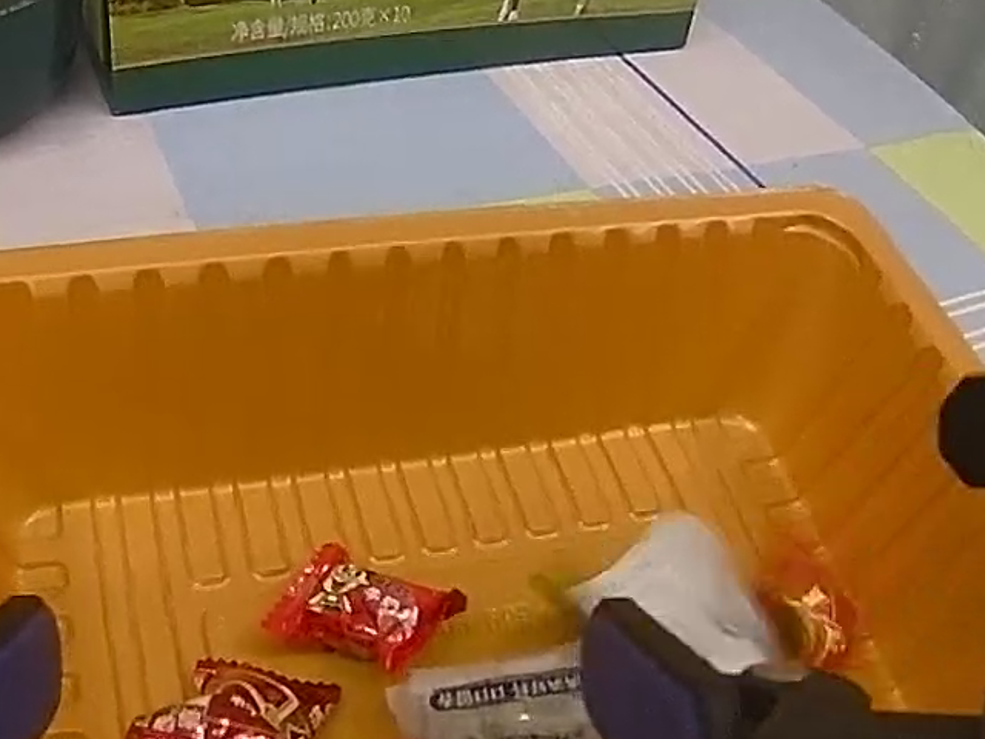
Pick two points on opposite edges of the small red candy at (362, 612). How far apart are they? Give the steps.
Actual size ≈ 3.6 cm
Edge pixels: (290, 584), (429, 639)
Apparent size = √((429 − 290)² + (639 − 584)²) = 149 px
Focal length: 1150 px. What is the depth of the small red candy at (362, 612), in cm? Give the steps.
Depth = focal length × actual size ÷ apparent size = 1150 × 3.6 ÷ 149 = 27.8 cm
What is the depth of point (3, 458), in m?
0.278
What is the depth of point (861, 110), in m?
0.494
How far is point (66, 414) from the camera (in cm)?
28.0
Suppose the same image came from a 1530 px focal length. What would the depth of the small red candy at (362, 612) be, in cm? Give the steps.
Depth = focal length × actual size ÷ apparent size = 1530 × 3.6 ÷ 149 = 37.0 cm
